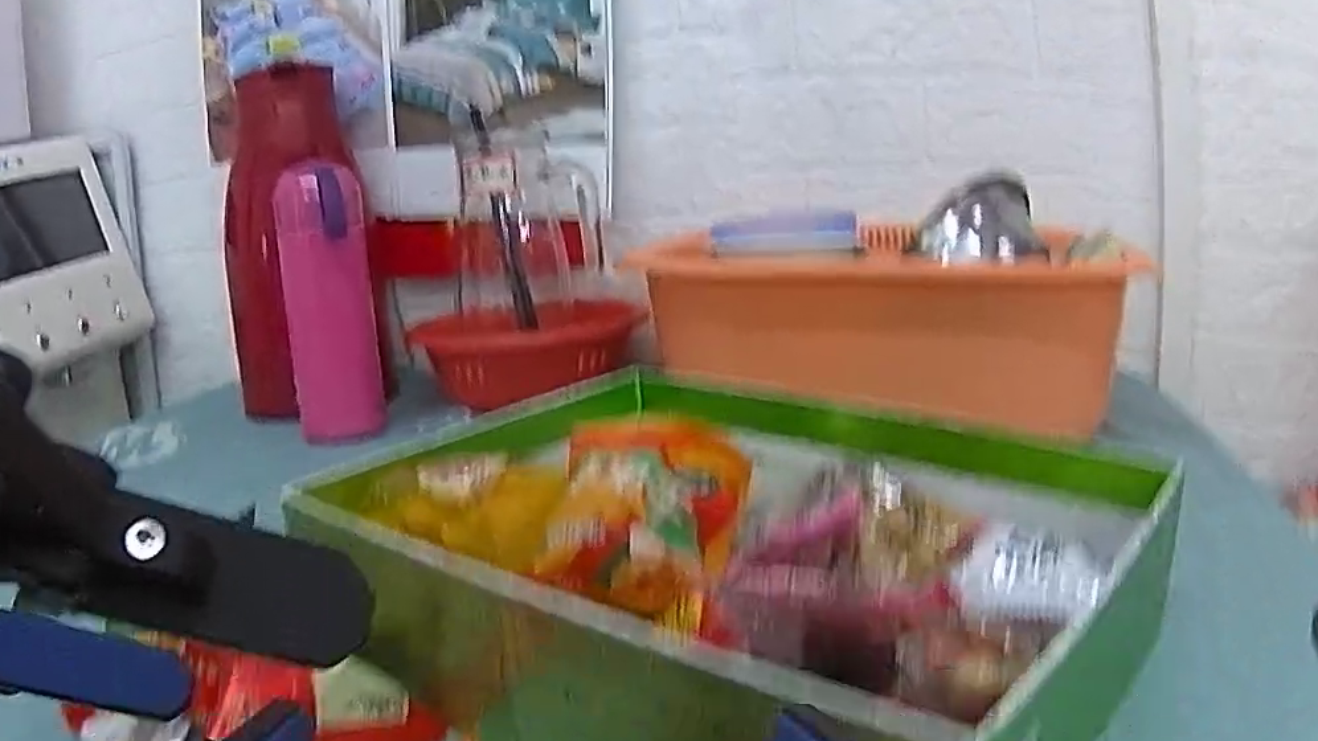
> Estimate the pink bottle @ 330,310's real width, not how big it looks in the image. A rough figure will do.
6 centimeters
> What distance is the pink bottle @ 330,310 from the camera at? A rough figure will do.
67 centimeters
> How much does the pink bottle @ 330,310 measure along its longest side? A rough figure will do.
20 centimeters
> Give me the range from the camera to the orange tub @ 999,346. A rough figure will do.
49 centimeters
